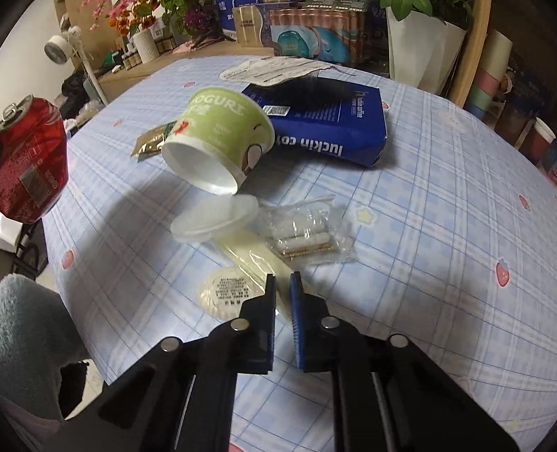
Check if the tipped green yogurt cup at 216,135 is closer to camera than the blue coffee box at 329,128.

Yes

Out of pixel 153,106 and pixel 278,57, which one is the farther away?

Pixel 153,106

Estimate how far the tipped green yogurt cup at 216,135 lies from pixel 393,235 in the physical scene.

~150 mm

